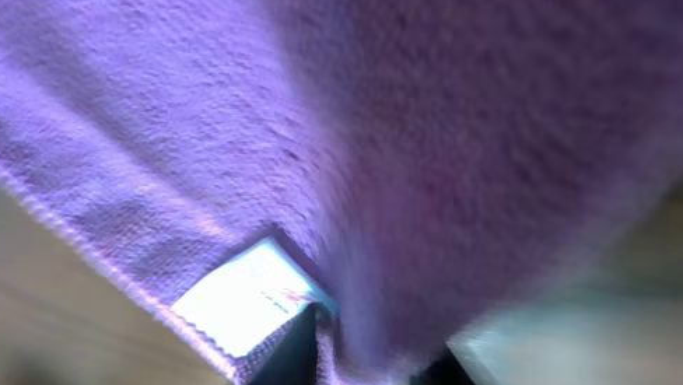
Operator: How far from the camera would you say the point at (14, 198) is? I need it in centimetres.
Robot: 13.3 cm.
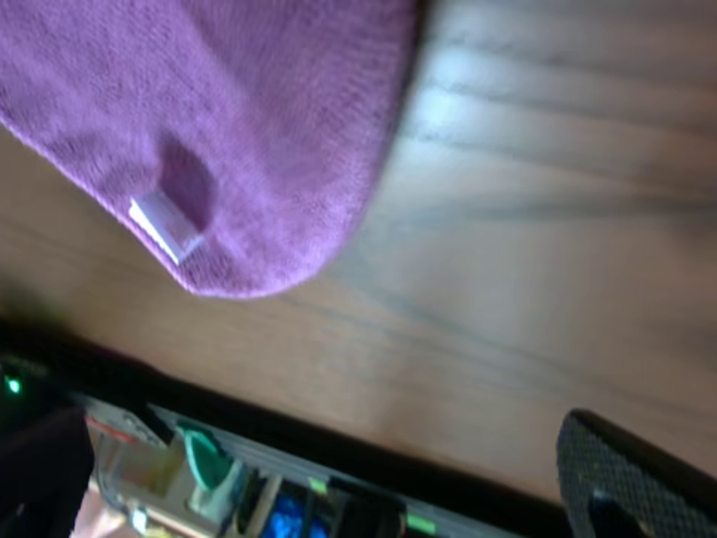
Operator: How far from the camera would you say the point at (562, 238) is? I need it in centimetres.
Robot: 11.4 cm.
